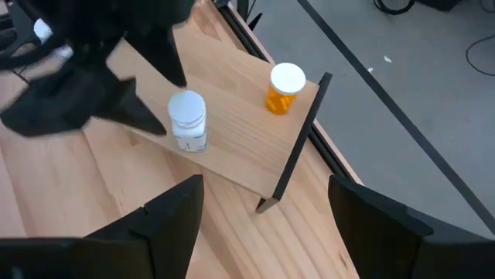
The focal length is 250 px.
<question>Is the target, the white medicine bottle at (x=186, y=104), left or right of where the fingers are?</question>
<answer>Left for the white medicine bottle at (x=186, y=104).</answer>
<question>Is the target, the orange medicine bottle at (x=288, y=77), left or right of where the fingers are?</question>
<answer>Right for the orange medicine bottle at (x=288, y=77).</answer>
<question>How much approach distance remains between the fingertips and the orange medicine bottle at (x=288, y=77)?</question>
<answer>I'd say 228 mm.</answer>
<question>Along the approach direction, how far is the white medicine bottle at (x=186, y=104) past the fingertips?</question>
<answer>171 mm ahead.</answer>
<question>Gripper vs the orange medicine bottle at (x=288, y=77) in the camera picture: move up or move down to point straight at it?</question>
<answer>Up, as the camera sees it.</answer>
